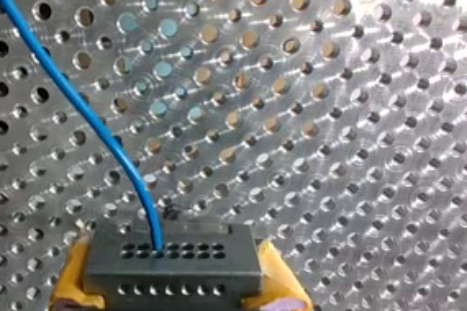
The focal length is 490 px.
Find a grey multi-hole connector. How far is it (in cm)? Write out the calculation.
Pixel: (200, 275)
Edges: (87, 265), (259, 265)
Size in the image = 259 - 87 = 172 px
True size: about 4.3 cm
Distance from the camera = focal length * true size / size in the image = 490 * 4.3 / 172 = 12.2 cm
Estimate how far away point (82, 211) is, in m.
0.275
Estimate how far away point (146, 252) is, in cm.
12.9
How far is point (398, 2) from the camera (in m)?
0.235
